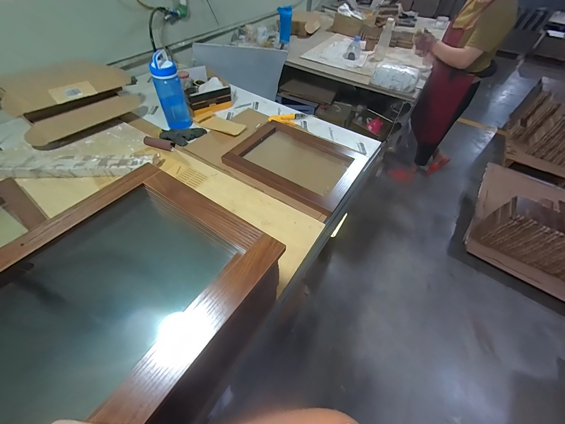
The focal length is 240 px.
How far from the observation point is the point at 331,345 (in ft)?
4.65

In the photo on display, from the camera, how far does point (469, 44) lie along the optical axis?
54.48 inches

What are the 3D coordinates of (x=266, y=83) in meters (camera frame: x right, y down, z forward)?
(-0.119, -0.973, 1.813)

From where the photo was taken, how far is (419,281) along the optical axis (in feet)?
5.46

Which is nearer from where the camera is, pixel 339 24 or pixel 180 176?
pixel 180 176

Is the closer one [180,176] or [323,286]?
[180,176]

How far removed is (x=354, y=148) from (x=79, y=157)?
1.07m

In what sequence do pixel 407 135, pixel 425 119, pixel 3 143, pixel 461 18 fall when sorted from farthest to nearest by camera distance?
pixel 407 135 → pixel 425 119 → pixel 461 18 → pixel 3 143

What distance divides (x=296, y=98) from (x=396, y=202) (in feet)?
3.94

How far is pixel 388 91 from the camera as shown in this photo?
1458 mm

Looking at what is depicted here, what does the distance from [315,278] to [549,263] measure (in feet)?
5.29

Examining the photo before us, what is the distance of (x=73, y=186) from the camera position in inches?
33.93

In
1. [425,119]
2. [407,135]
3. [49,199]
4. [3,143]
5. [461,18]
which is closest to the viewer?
[49,199]

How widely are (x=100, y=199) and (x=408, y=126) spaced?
2411 millimetres

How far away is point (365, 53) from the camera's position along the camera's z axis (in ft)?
5.78

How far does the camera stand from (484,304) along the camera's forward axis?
5.429 feet

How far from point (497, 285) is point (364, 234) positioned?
99.0cm

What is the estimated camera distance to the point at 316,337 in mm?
1414

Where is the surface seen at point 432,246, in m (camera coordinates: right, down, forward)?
(1.165, 0.268, 1.864)

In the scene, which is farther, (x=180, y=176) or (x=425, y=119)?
(x=425, y=119)

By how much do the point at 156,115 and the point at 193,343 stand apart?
1.22 m

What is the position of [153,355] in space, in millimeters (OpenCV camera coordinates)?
(-152, 169, 283)

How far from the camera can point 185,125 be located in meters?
1.09
